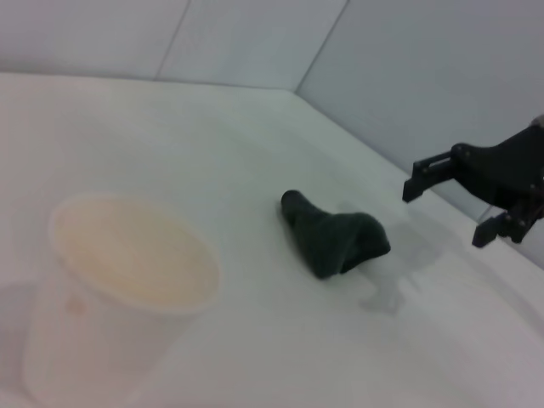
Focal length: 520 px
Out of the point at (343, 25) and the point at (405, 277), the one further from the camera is the point at (343, 25).
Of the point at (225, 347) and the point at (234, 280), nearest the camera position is the point at (225, 347).
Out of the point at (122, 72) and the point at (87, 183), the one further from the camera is the point at (122, 72).
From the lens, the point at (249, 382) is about 299 mm away.
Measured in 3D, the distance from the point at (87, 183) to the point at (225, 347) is 161 mm.
